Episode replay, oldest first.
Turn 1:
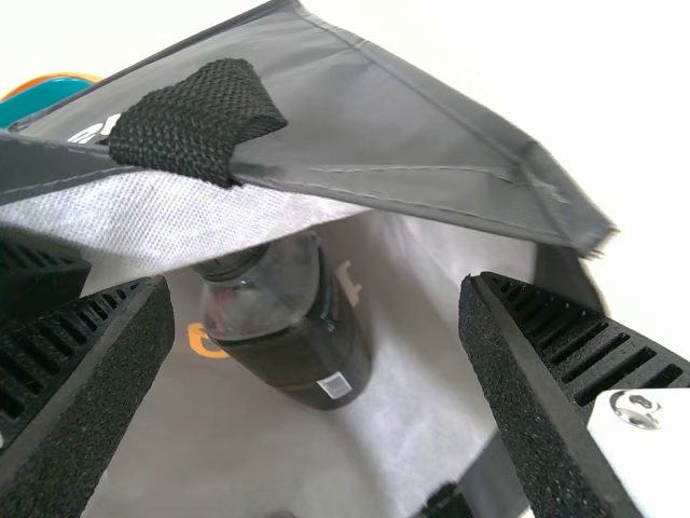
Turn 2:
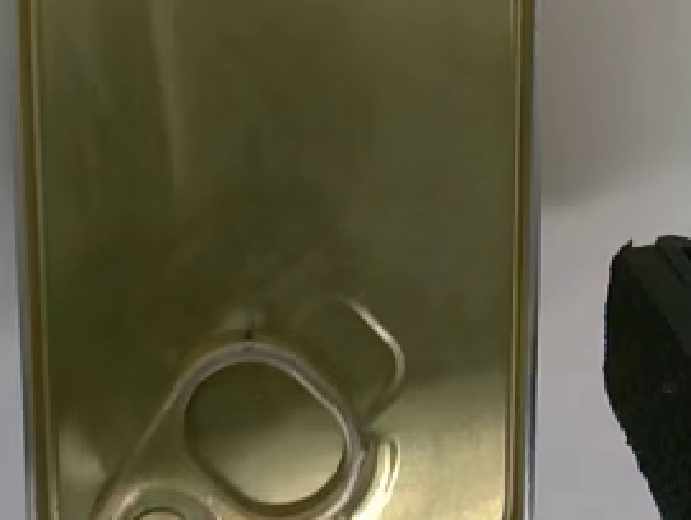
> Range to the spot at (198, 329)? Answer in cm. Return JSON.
{"answer_cm": 11.2}
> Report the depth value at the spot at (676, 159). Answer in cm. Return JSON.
{"answer_cm": 16.2}
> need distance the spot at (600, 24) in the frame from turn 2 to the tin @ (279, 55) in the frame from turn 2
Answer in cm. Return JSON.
{"answer_cm": 7.1}
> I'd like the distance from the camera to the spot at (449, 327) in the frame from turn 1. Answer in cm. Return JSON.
{"answer_cm": 30.6}
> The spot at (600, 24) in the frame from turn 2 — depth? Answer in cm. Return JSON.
{"answer_cm": 15.7}
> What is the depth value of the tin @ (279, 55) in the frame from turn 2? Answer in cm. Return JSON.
{"answer_cm": 10.7}
